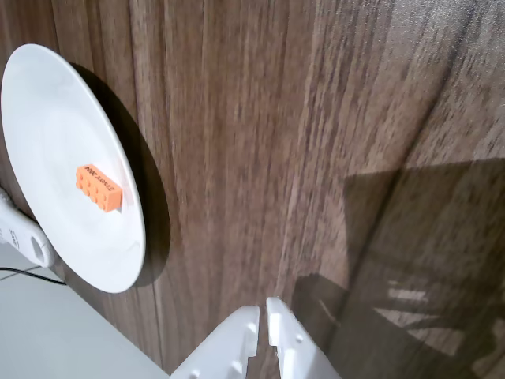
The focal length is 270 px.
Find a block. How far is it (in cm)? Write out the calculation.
Position in the image: (99, 188)
Opposite edges: (76, 170), (121, 206)
Size in the image = √((121 - 76)² + (206 - 170)²) = 58 px
Physical size ≈ 4.2 cm
Depth = focal length × physical size / size in the image = 270 × 4.2 / 58 = 19.6 cm
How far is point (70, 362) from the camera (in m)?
0.34
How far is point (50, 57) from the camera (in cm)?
16.0
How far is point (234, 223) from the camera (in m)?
0.15
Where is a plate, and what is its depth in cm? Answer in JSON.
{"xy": [47, 103], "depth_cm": 21.3}
